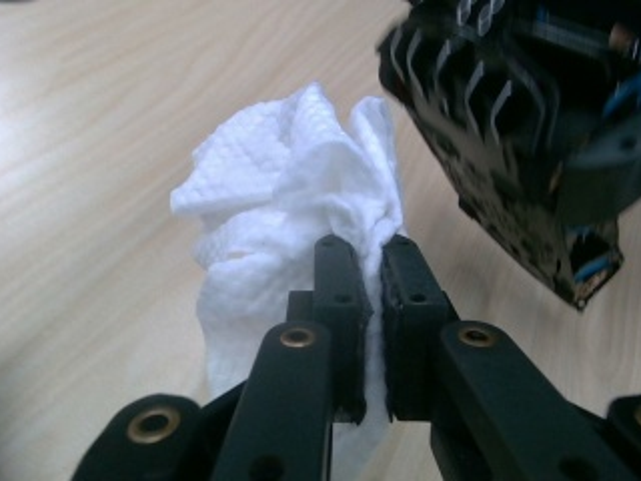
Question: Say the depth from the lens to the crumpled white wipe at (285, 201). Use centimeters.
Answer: 10.8 cm.

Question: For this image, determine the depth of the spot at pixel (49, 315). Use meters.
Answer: 0.174 m.

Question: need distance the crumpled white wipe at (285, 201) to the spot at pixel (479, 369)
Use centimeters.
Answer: 6.3 cm.

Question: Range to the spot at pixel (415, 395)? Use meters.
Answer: 0.077 m.

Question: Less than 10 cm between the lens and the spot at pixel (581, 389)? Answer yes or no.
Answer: No.

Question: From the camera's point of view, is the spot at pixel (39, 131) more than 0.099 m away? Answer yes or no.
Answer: Yes.

